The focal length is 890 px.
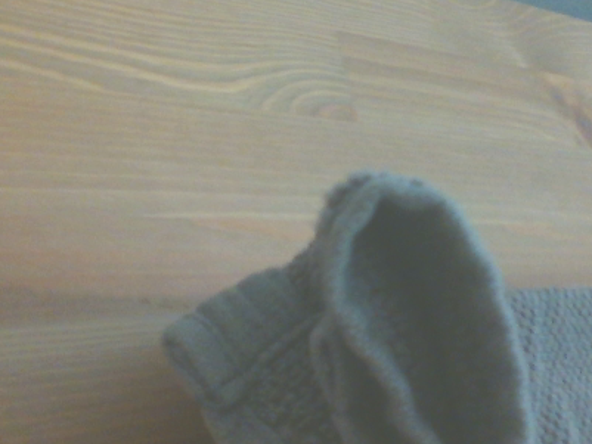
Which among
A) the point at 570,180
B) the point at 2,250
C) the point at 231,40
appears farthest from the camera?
the point at 570,180

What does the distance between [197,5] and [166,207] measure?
9.1 cm

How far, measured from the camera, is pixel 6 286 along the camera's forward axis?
0.880 feet

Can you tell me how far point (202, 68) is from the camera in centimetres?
34.5

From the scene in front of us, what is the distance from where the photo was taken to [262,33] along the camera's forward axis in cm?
37.2

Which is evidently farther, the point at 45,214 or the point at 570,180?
the point at 570,180

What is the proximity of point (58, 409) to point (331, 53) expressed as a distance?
0.664 feet

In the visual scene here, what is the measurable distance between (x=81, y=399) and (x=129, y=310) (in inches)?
1.33

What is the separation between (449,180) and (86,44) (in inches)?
7.02

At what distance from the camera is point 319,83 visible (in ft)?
1.254

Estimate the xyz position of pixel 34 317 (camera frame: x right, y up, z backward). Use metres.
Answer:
(-0.079, -0.029, -0.269)

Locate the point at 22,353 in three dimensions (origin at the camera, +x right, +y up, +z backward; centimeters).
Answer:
(-8.0, -3.9, -26.3)

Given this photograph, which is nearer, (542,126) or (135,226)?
(135,226)

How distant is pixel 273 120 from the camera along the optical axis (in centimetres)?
35.8

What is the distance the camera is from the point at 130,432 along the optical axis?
0.274 metres

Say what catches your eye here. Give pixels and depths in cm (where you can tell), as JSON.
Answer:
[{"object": "table", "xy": [124, 105], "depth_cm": 31.6}, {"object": "towel", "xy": [420, 413]}]

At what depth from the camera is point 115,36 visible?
1.066 ft

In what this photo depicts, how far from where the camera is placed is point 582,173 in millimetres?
481
